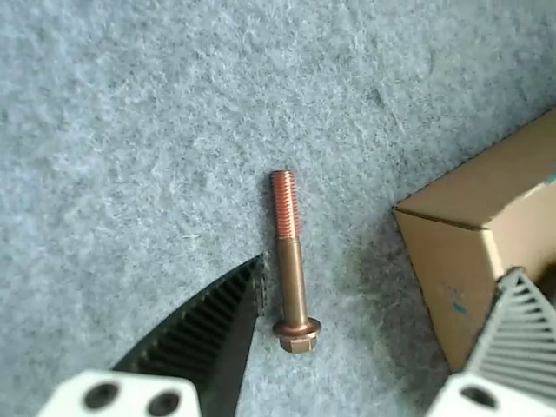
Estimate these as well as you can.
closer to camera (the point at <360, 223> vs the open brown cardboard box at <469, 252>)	The open brown cardboard box at <469, 252>
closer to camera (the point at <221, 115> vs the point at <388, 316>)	The point at <221, 115>
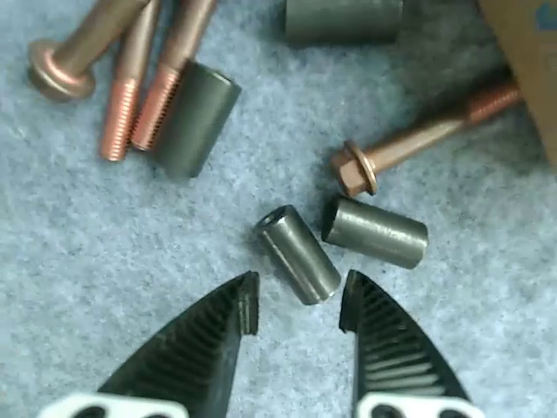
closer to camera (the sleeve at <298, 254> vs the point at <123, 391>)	The point at <123, 391>
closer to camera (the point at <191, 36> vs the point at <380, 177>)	The point at <191, 36>
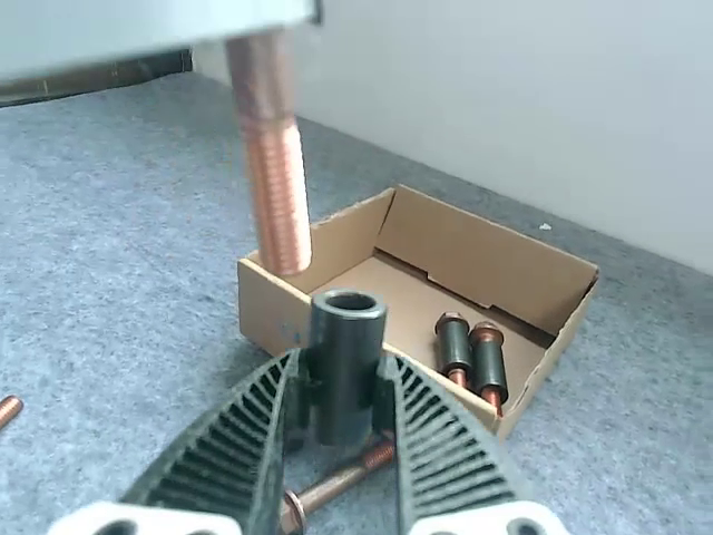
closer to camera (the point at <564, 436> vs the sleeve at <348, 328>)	The sleeve at <348, 328>
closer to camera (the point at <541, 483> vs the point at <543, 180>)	The point at <541, 483>
